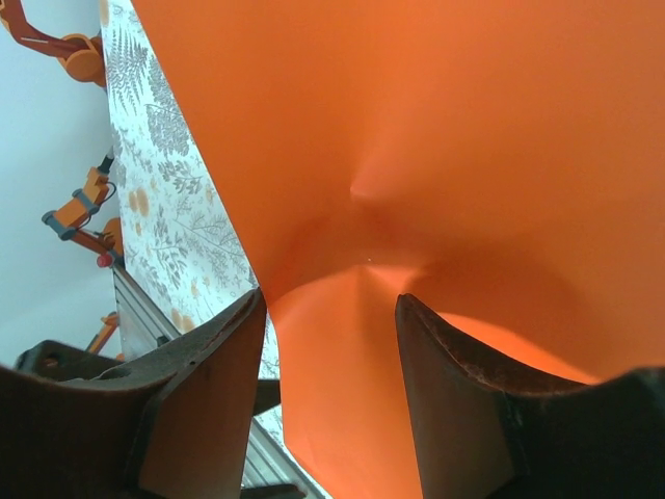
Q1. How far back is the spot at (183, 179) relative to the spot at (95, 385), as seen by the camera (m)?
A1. 0.36

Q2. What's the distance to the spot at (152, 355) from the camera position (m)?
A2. 0.09

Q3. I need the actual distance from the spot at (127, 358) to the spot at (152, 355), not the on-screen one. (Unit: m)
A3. 0.81

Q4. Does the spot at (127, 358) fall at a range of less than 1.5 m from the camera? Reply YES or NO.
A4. YES

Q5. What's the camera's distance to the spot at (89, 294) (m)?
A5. 0.71

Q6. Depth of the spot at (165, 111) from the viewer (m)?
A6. 0.43

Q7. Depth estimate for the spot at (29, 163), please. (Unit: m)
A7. 0.58

